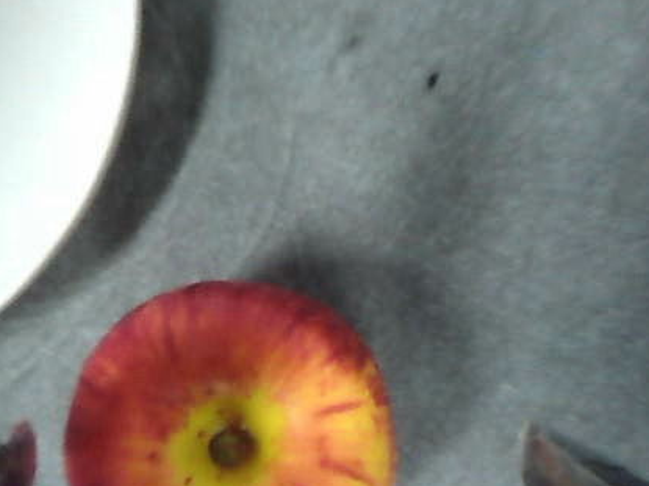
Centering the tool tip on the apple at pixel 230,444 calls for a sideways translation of 1 centimetre to the left.
